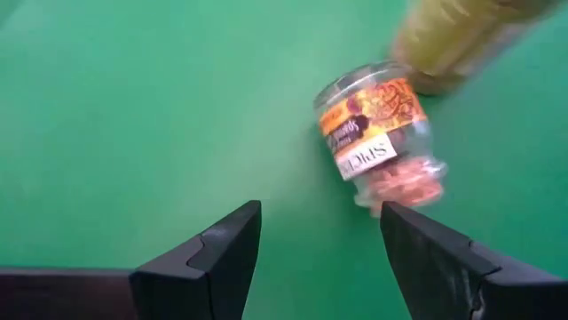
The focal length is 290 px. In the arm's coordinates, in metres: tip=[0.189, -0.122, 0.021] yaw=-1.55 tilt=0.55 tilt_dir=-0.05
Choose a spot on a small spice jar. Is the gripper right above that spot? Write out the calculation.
Small spice jar: at (377, 133)
Where the gripper would land: (304, 214)
Error right in the image ~ 0.023 m
Error up in the image ~ 0.028 m
Image right, in the arm's axes = (cos(yaw), sin(yaw)) = (cos(-1.55), sin(-1.55)) = (0.021, -1.000)
Image up, in the arm's axes = (-sin(yaw), cos(yaw)) = (1.000, 0.021)
Move = error right * image right + error up * image up = 0.023 * (0.021, -1.000) + 0.028 * (1.000, 0.021) = (0.028, -0.022) m
Goal = tip + move = (0.189, -0.122) + (0.028, -0.022) = (0.217, -0.144) m
Distance to move = sqrt(0.028**2 + (-0.022)**2) = 0.036 m
Lined up (within 0.02 m)? 0.036 >= 0.02, so no
